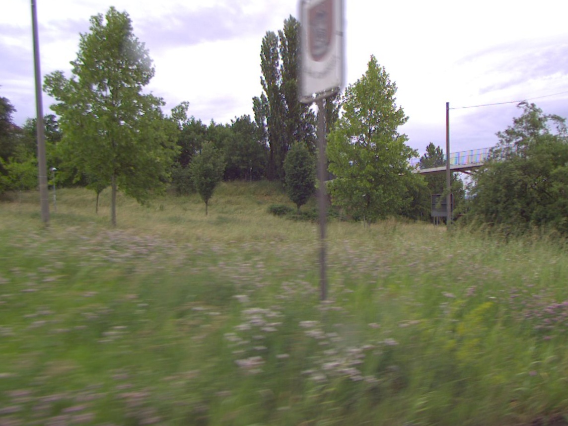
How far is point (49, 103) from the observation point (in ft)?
84.6

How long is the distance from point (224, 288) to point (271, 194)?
5996 cm

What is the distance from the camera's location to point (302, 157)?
52.0m

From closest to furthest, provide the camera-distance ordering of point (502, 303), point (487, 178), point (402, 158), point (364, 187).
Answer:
point (502, 303) → point (487, 178) → point (364, 187) → point (402, 158)

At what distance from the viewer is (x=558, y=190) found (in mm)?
12794

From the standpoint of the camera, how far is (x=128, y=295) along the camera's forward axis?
3802 millimetres

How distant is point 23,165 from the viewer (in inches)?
1592

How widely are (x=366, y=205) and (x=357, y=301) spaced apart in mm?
32974

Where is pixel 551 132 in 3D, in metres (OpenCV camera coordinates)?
(6.58, -1.90, 11.79)

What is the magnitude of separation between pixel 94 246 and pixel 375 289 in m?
3.81

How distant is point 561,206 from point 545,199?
24.8 inches

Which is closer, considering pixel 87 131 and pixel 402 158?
pixel 87 131

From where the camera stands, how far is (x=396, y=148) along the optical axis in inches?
1372

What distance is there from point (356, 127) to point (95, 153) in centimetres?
1813

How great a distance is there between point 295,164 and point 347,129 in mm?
15243

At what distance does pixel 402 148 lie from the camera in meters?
36.8

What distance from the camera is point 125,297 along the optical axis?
3665 millimetres

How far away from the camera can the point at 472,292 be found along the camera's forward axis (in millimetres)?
4834

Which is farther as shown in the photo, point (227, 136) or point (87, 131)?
point (227, 136)

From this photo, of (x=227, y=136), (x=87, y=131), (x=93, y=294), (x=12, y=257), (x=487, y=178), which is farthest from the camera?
(x=227, y=136)

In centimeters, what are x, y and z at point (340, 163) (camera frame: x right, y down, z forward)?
(439, -363, 3756)

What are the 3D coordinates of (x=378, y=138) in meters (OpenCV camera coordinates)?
(6.81, -5.11, 35.12)

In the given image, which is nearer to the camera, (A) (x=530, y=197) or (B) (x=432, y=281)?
(B) (x=432, y=281)
